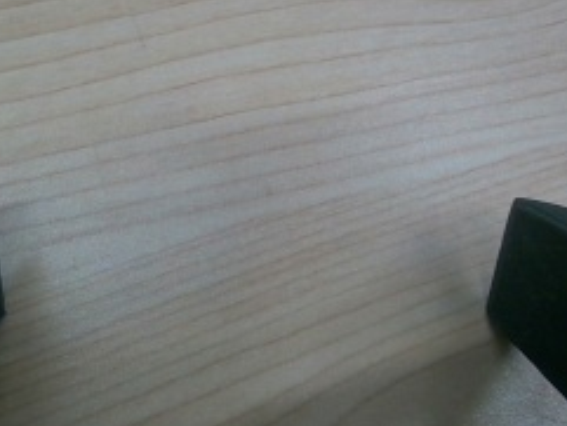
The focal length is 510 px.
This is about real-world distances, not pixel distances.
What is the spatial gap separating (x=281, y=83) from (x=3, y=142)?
0.07 meters

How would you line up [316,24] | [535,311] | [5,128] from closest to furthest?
1. [535,311]
2. [5,128]
3. [316,24]

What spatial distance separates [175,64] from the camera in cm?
11.8

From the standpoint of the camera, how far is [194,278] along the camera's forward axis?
0.10 m

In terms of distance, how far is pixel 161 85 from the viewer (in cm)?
11.5

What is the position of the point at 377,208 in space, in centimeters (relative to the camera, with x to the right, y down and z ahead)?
(1.9, -0.1, 11.2)

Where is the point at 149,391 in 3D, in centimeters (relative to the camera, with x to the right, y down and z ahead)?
(-2.4, 3.2, 9.0)

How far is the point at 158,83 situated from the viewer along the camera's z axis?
0.379 feet

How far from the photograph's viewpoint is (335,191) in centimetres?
11.2

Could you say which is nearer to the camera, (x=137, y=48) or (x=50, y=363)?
(x=50, y=363)

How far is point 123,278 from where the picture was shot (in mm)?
97

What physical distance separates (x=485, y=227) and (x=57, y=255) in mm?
88

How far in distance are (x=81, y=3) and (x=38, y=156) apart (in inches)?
1.75

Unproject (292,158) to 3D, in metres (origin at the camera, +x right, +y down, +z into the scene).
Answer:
(0.002, -0.012, 0.113)

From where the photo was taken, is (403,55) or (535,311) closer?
(535,311)

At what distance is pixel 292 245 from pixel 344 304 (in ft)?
0.05

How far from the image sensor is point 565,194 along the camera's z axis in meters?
0.12

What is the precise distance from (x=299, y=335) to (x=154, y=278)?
0.03 meters

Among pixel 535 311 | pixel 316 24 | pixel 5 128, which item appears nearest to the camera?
pixel 535 311

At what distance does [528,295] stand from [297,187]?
46mm

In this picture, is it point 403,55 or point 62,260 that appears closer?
point 62,260

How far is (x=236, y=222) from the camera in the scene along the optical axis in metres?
0.10

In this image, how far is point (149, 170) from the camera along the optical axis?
107 millimetres
